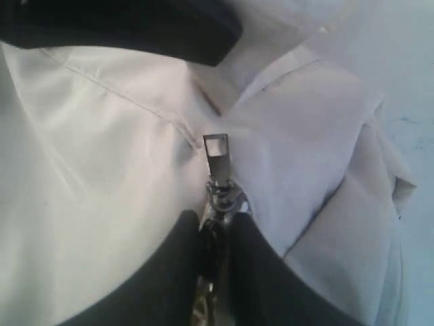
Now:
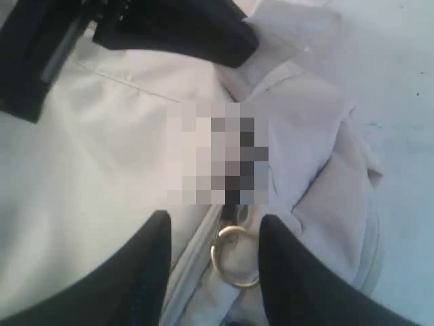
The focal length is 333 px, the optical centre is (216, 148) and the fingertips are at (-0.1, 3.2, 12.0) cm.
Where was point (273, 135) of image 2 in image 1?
[265, 153]
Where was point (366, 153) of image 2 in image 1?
[394, 161]
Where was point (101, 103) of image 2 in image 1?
[68, 106]
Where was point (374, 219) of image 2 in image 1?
[396, 270]
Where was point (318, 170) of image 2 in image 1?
[327, 195]
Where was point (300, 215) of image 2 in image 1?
[295, 262]
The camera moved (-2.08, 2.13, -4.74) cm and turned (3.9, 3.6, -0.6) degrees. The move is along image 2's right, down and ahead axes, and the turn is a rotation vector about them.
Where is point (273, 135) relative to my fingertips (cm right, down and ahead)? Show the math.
Same point in image 1: (265, 153)
Lens distortion: small
Corrected for the turn = (265, 153) rotated by (-3.9, -3.6, 0.6) degrees = (244, 176)
Disparity in y = 176 - 135 = 41 px
Pixels from centre = 176 - 148 = 28 px
Depth = (focal length * move down - pixels from centre * move ahead) / disparity = (333 * 2.13 - 28 * (-4.74)) / 41 = (709.29 - (-132.72)) / 41 = 842.01 / 41 = 20.5 cm
Right of the camera = (x - centre x) * depth / focal length = (273 - 216) * 20.5 / 333 = 3.5 cm
Down from the camera = (y - centre y) * depth / focal length = (135 - 148) * 20.5 / 333 = -0.8 cm
From the fingertips = (right, down, depth) - fingertips = (3.5, -0.8, 20.5) - (-0.1, 3.2, 12.0) = (3.6, -4.0, 8.5) cm
Between the fingers? no
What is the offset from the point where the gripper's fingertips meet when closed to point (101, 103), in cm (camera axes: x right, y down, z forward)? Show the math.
Same point in image 1: (68, 106)
Lens distortion: small
Corrected for the turn = (68, 106) rotated by (-3.9, -3.6, 0.6) degrees = (44, 126)
Disparity in x = 44 - 101 = -57 px
Pixels from centre = 44 - 216 = -172 px
Depth = (focal length * move right - pixels from centre * move ahead) / disparity = (333 * (-2.08) - (-172) * (-4.74)) / (-57) = (-692.64 - 815.28) / (-57) = -1507.92 / (-57) = 26.5 cm
Right of the camera = (x - centre x) * depth / focal length = (101 - 216) * 26.5 / 333 = -9.2 cm
Down from the camera = (y - centre y) * depth / focal length = (103 - 148) * 26.5 / 333 = -3.6 cm
From the fingertips = (right, down, depth) - fingertips = (-9.2, -3.6, 26.5) - (-0.1, 3.2, 12.0) = (-9.1, -6.8, 14.5) cm
Between the fingers? no
